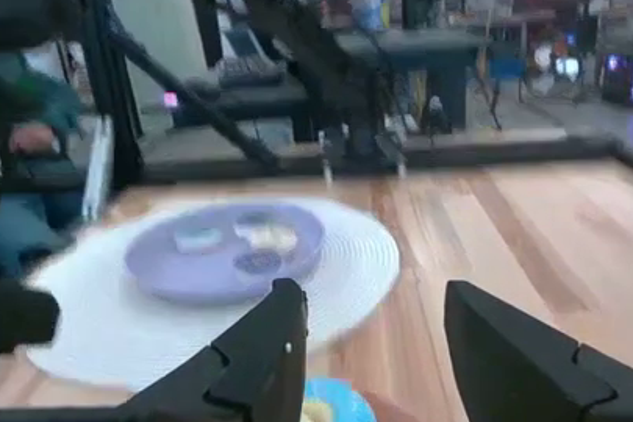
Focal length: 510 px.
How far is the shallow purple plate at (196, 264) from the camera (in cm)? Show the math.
Physical size ≈ 18.7 cm
Edges: (125, 253), (319, 253)
Size in the image = 319 − 125 = 194 px
Distance from the camera = focal length × physical size ÷ size in the image = 510 × 18.7 ÷ 194 = 49.2 cm
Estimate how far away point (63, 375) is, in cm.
36.5
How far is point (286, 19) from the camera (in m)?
0.53
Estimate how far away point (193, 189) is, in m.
0.74
